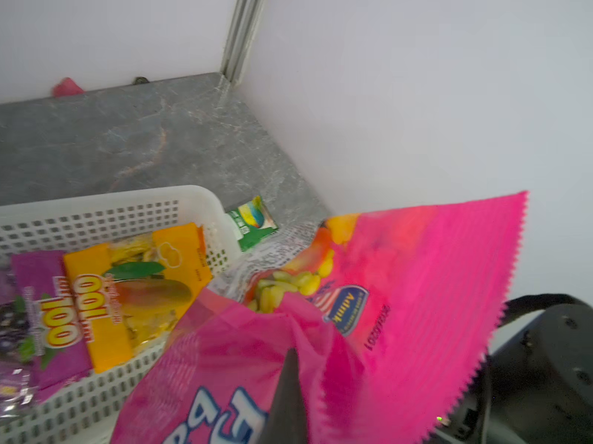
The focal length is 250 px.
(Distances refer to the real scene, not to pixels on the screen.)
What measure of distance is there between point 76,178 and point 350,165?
487 mm

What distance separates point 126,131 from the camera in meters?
0.45

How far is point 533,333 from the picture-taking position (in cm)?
10.5

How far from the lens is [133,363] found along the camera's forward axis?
0.29 metres

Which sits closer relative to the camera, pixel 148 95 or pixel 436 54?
pixel 436 54

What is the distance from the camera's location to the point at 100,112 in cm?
43.8

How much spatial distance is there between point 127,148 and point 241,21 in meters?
0.35

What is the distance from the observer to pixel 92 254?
29.5 cm

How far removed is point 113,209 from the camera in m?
0.30

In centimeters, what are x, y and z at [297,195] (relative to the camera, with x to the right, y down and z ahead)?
(0.2, -5.8, 58.6)

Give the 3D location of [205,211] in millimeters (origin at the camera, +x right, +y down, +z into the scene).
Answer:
(-129, -14, 358)

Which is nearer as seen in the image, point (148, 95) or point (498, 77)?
point (498, 77)

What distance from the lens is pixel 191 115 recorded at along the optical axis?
0.53 metres

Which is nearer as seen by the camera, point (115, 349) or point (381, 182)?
point (115, 349)

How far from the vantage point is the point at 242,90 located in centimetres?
64.8

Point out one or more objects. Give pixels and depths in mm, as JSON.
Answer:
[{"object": "yellow-orange bag", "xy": [141, 292], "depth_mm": 299}]

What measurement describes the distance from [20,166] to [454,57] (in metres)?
0.65

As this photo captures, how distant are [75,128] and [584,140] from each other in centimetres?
74.8
